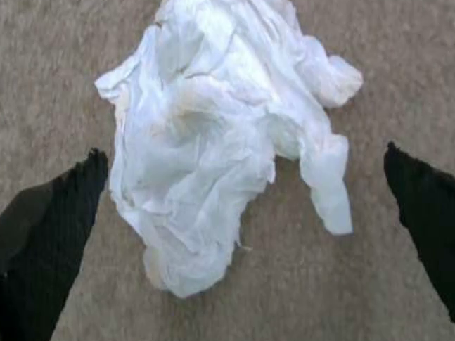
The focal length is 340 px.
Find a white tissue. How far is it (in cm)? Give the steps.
Position in the image: (223, 87)
Edge pixels: (114, 141), (327, 57)
Span in the image = sqrt((327 - 114)^2 + (141 - 57)^2) = 229 px
Physical span: about 9.7 cm
Distance from the camera = focal length * physical span / span in the image = 340 * 9.7 / 229 = 14.4 cm
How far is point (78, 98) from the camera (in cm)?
17.5
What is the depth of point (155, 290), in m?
0.156
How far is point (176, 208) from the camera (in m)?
0.144
